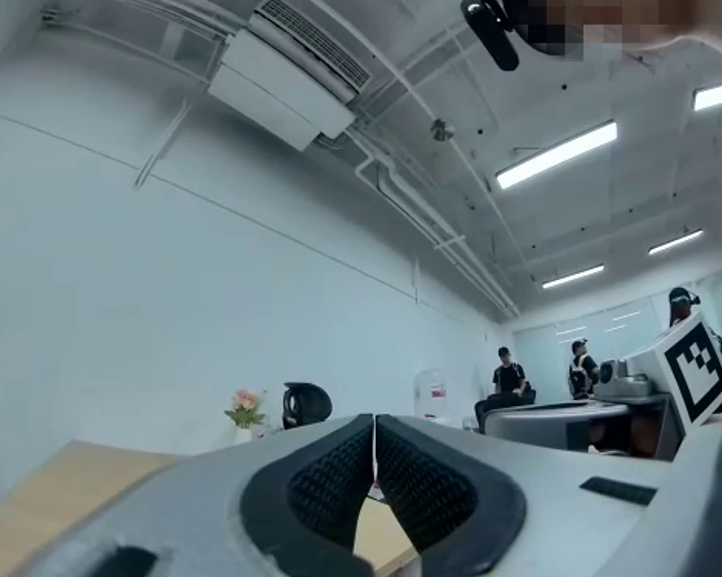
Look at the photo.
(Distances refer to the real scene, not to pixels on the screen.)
The distance separating the spot at (337, 185) and the spot at (264, 368) is roughly 6.2 feet.
The direct distance between the spot at (437, 197) and the spot at (408, 410) works out to 8.0 feet.
The spot at (434, 346) and the spot at (385, 163) are 6.8 feet apart.
Comparing the spot at (337, 185) and the spot at (385, 163), the more distant object is the spot at (337, 185).
From the lens, the spot at (437, 197) is about 8.8 feet away.
From the viewpoint, the spot at (538, 180) is farther than the spot at (264, 368) by approximately 4.8 feet.
From where the picture was taken, the spot at (408, 410) is about 6.5 feet away.
The picture puts the spot at (434, 346) at a depth of 8.7 feet.
